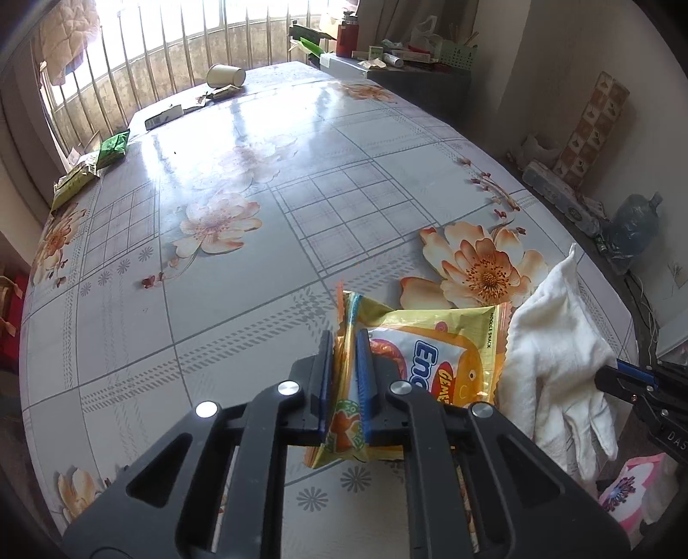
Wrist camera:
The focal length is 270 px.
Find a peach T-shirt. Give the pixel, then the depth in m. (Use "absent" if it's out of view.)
absent

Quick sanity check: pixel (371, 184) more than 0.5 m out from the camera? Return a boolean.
false

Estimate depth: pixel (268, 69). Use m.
0.580

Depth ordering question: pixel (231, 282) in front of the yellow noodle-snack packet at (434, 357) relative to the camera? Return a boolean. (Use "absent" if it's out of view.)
false

